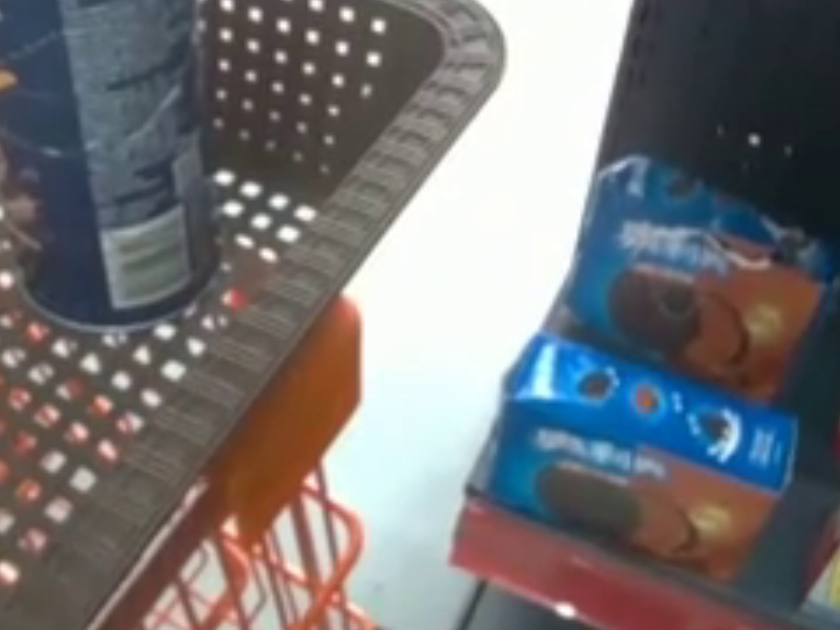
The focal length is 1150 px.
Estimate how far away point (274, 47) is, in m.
0.371
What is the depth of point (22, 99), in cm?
28.3
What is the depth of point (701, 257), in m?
0.662
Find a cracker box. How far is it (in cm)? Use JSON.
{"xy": [638, 456], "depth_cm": 58.0}
